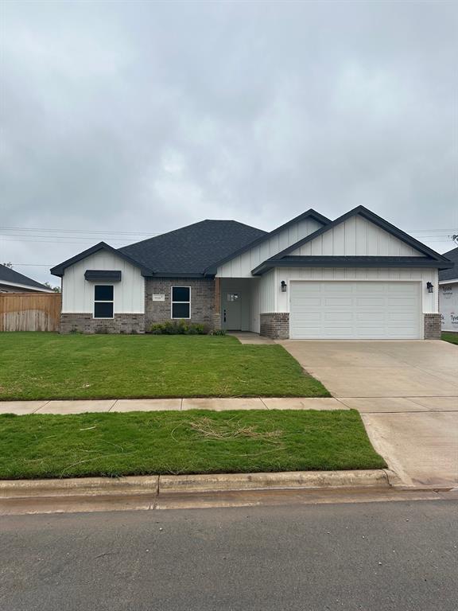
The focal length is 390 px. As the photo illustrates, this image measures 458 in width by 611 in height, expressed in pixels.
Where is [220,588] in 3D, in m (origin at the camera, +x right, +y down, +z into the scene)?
(-0.06, 2.03, 2.77)

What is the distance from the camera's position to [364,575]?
9.61 ft

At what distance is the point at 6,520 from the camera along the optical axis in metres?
3.72

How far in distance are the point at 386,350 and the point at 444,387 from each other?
4.19m

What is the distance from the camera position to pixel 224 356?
36.9 feet

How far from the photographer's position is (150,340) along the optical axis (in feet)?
47.5

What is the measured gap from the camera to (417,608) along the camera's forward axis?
2592mm

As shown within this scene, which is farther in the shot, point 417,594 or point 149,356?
point 149,356

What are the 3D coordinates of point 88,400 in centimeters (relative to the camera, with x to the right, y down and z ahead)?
(-272, 184, 748)

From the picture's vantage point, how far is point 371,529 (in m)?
3.59

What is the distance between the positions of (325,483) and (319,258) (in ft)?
39.7

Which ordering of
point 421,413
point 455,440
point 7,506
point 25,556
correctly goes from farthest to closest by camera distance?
point 421,413, point 455,440, point 7,506, point 25,556

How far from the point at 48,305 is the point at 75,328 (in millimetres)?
2233

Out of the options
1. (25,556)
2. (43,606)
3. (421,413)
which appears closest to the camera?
(43,606)

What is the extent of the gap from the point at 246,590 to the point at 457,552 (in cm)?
186

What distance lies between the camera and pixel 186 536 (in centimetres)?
345

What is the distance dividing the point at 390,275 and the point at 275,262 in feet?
15.6

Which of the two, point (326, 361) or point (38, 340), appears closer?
point (326, 361)

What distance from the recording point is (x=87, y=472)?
14.6 feet

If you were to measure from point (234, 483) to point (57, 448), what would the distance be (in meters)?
2.37

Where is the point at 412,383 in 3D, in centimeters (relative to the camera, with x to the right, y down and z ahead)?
(435, 186, 915)

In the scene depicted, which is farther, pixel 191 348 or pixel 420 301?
pixel 420 301

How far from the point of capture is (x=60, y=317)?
18125mm
